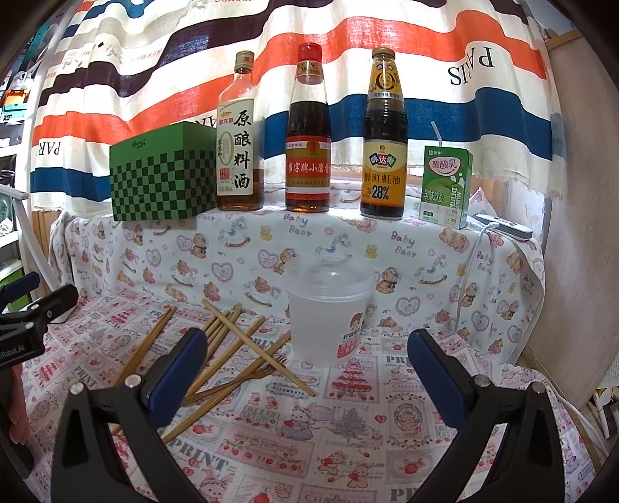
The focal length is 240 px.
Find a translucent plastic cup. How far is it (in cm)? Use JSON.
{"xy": [329, 313], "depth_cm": 21.1}
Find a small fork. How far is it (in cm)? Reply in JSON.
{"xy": [247, 377], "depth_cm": 21.5}
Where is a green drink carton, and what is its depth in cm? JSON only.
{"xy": [444, 186], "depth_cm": 26.3}
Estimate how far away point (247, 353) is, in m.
0.255
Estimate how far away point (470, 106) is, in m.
0.226
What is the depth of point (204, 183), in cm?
30.3
